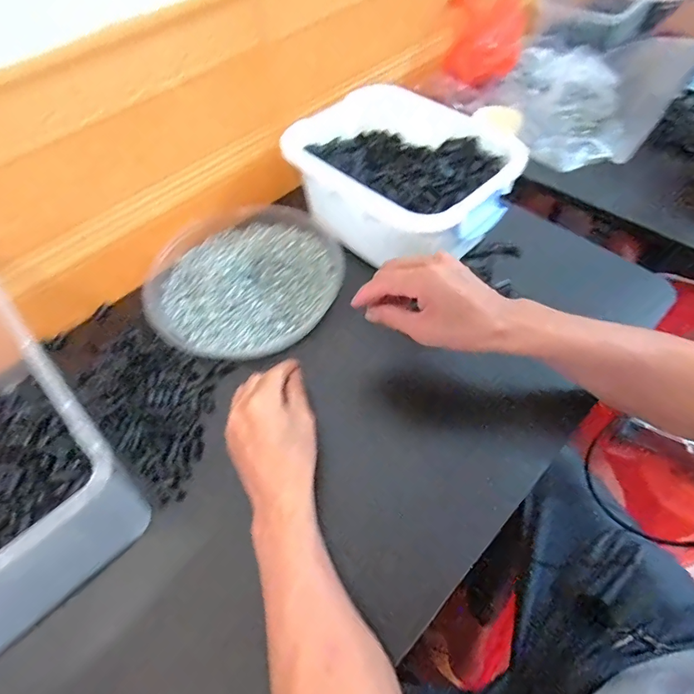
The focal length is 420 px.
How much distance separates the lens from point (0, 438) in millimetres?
420

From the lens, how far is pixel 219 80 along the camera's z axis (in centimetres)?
57.9

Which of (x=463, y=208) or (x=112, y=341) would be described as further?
(x=112, y=341)

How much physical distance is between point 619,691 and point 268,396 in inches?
16.44

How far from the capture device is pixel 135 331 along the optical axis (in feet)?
1.678

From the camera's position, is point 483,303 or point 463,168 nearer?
point 483,303

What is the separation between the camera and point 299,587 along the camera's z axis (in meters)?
0.312

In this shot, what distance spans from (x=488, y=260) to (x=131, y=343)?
0.459 metres

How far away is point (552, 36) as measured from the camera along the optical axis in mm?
780

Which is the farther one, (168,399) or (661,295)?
(661,295)

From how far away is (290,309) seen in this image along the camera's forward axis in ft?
1.654

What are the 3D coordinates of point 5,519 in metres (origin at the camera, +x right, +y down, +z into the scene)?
(-0.297, 0.150, 0.370)

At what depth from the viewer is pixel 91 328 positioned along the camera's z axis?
0.516m

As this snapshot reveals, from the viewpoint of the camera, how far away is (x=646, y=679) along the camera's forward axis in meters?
0.383

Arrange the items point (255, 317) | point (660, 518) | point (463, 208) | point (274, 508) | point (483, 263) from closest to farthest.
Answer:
point (274, 508) → point (463, 208) → point (255, 317) → point (483, 263) → point (660, 518)

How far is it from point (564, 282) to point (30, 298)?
650 millimetres

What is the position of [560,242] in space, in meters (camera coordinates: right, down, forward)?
(0.278, -0.137, 0.553)

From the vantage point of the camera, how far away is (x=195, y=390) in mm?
455

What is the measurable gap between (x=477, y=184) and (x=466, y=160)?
1.44 inches

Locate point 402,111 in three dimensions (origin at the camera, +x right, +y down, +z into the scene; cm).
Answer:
(7.3, -31.1, 55.9)

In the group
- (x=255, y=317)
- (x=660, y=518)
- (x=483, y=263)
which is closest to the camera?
(x=255, y=317)

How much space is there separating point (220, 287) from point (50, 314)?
0.200 metres

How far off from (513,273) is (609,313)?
0.133 metres
